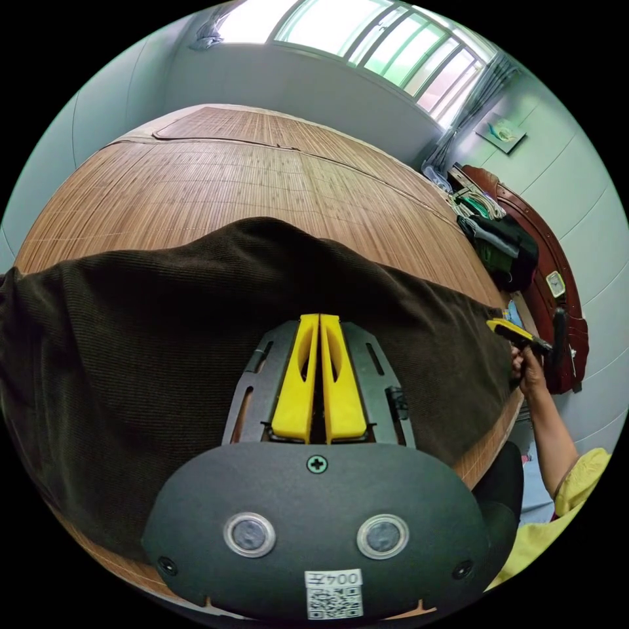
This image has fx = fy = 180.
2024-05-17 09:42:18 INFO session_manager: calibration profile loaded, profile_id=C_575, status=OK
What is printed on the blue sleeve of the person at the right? The sleeve of the person at the right is yellow rather than blue, and no print is evident on it.
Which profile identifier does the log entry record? The log entry records the profile identifier C_575.
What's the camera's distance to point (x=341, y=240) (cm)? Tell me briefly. About 25.6cm from the camera.
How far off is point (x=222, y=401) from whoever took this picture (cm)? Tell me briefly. About 11.0cm from the camera.
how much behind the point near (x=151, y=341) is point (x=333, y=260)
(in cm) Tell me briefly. It's 7.0cm deeper.
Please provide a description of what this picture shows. A fisheye view from a gripper shows a dark ribbed textile spread over a bed with a woven mat, while a person at the right holds another device with yellow jaws near the edge of the textile.
